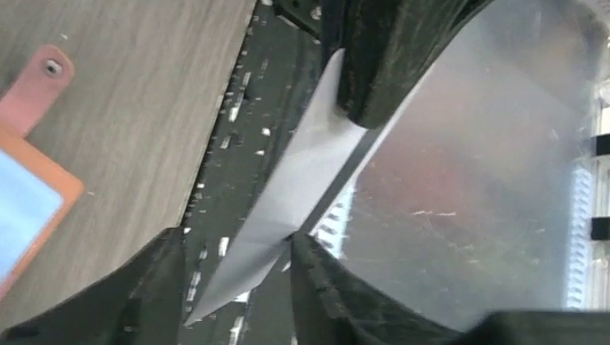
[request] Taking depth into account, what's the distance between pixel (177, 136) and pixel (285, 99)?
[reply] Around 0.095 meters, point to point.
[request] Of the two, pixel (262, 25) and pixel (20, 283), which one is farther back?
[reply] Pixel (262, 25) is the farther one.
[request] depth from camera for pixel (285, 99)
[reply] It's about 0.375 meters away.
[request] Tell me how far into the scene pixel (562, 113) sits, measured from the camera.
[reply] 0.663 meters, roughly.
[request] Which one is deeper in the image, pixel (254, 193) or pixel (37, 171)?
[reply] Pixel (254, 193), by depth.
